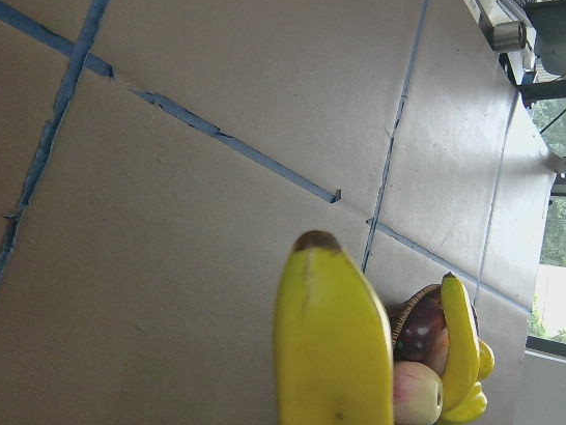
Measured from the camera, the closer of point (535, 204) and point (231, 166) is point (231, 166).
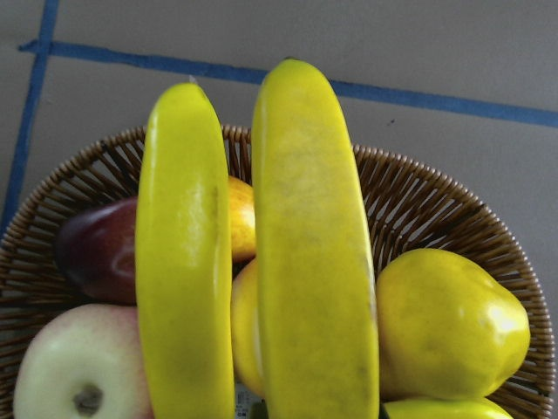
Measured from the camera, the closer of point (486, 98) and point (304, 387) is point (304, 387).
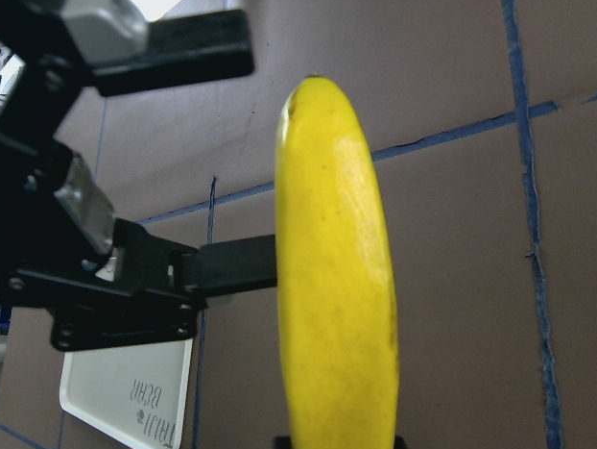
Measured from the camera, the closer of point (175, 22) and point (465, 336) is point (175, 22).
